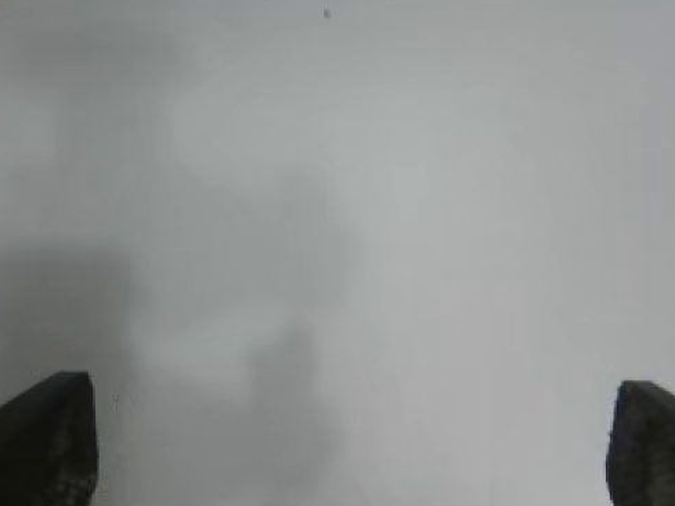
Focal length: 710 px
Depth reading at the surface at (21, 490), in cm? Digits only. 9.8
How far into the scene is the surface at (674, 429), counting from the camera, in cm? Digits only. 10.1
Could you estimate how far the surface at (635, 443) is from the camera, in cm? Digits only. 11.2
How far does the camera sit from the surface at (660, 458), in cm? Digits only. 10.5
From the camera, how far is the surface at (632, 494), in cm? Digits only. 11.4
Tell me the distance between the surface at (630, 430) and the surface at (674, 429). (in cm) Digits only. 1.3
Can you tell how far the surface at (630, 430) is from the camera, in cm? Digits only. 11.4
